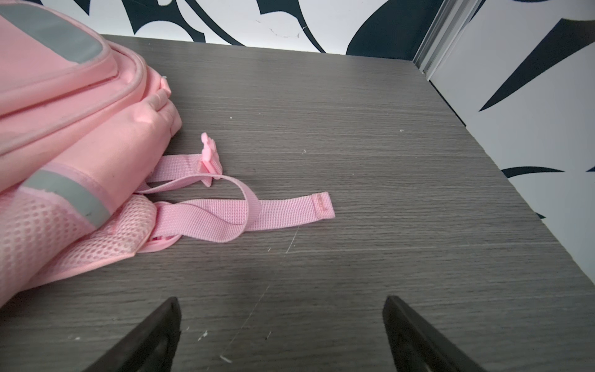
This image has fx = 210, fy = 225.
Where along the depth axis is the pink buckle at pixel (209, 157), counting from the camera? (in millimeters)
165 millimeters.
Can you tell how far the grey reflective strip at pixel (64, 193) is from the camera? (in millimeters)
106 millimeters.
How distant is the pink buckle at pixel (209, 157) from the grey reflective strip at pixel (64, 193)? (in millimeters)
82 millimeters.
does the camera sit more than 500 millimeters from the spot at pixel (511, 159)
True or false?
False.
